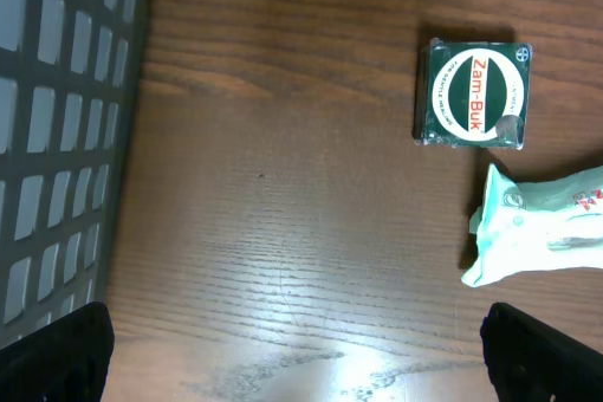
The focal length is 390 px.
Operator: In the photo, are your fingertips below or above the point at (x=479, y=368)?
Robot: above
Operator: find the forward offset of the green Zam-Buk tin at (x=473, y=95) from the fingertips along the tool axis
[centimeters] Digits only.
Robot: 16.5
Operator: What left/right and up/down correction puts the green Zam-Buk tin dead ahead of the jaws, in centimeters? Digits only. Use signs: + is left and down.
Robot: (-11.0, -2.2)
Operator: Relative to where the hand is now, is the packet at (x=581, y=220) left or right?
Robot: right
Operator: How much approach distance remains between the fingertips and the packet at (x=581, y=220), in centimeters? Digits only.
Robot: 12.4
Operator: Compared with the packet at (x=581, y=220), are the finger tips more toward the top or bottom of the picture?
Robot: bottom
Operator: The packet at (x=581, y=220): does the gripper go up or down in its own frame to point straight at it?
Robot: down
